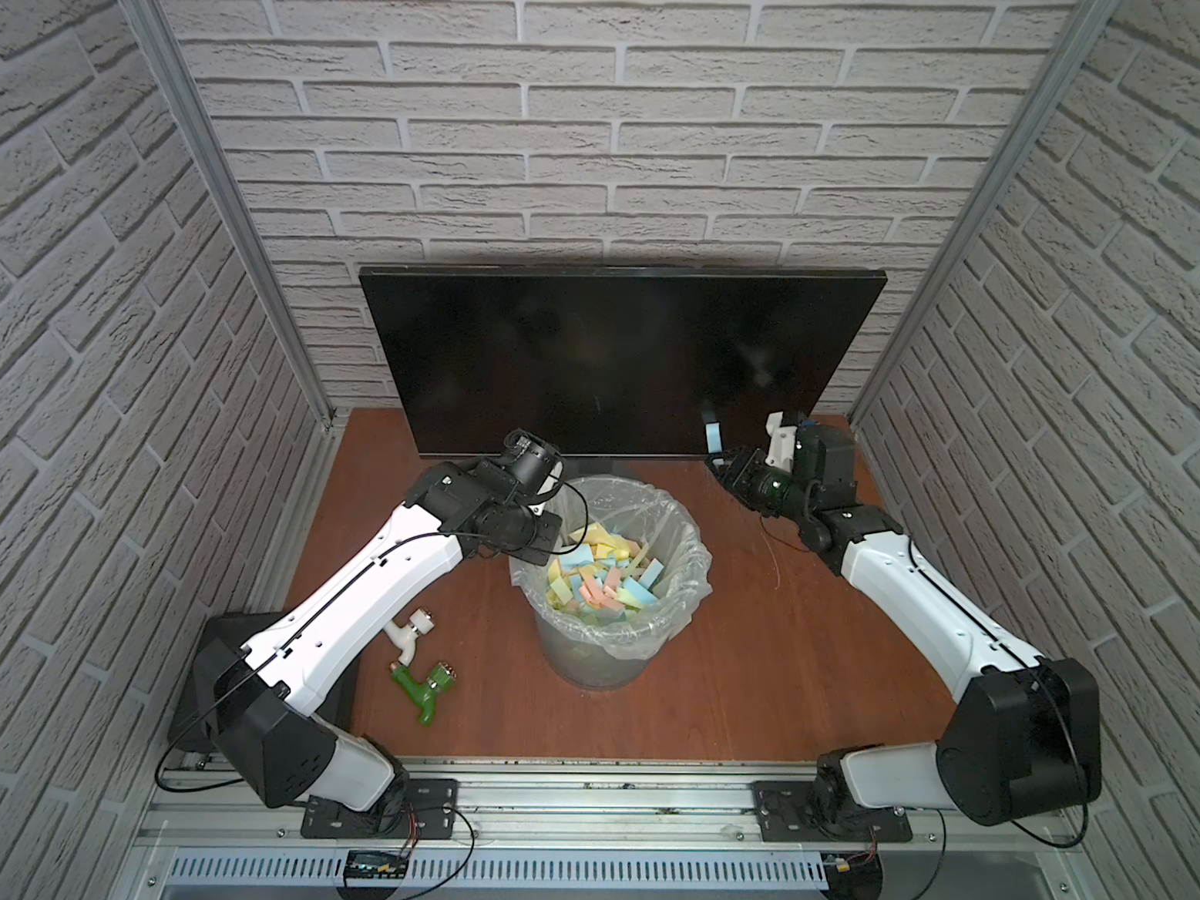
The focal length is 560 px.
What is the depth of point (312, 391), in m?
1.178
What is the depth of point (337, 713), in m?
0.781
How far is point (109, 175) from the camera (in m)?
0.664
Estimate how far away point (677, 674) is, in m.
0.877
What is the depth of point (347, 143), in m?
0.837
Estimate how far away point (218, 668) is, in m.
0.413
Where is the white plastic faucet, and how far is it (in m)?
(402, 637), 0.896 m
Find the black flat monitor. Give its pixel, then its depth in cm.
(613, 361), 97.7 cm
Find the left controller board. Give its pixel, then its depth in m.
(358, 864), 0.734 m
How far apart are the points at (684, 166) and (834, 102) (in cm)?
21.6
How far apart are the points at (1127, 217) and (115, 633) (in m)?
1.320
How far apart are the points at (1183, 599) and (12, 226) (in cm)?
126.7
